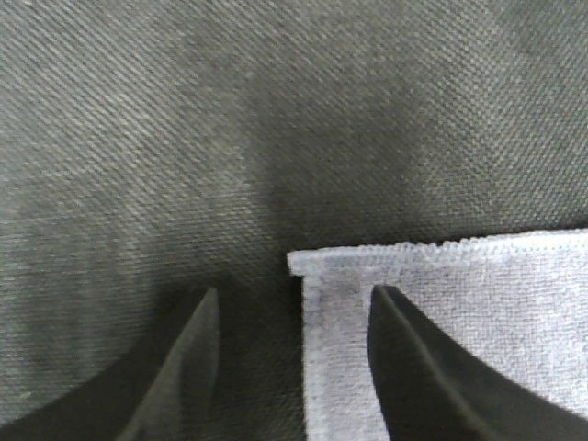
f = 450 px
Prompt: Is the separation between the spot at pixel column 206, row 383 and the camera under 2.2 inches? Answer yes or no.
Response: no

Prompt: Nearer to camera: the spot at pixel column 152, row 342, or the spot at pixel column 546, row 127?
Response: the spot at pixel column 152, row 342

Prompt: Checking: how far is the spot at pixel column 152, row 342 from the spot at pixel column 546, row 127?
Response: approximately 5.1 inches

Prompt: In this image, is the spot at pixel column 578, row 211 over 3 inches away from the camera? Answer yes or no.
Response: yes

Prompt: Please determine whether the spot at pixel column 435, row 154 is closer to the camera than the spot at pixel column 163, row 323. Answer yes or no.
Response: no

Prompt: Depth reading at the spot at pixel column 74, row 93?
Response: approximately 5.2 inches

